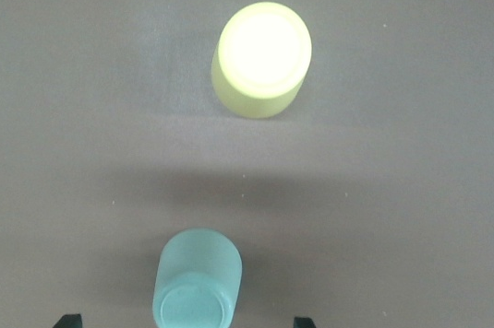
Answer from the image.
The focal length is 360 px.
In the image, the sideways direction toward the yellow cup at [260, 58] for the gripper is right.
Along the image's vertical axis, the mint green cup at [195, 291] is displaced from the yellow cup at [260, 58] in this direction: down.
